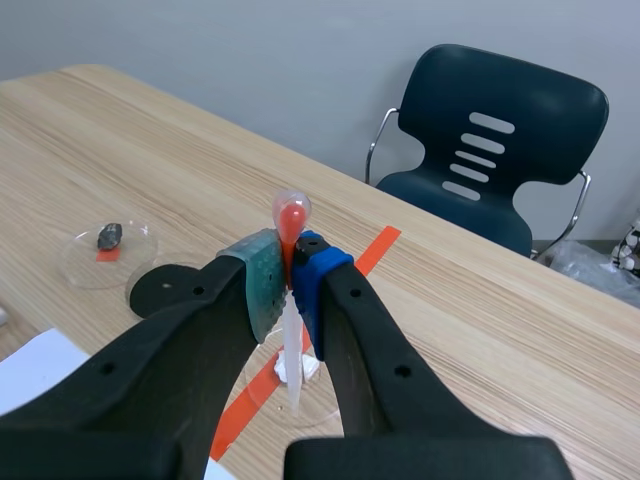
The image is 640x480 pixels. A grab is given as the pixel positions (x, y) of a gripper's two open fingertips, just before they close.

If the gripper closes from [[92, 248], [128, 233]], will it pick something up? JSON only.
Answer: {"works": true}

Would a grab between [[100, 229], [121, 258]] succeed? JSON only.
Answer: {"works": true}

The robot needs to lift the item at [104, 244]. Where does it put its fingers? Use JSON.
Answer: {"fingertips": [[78, 261], [143, 225]]}

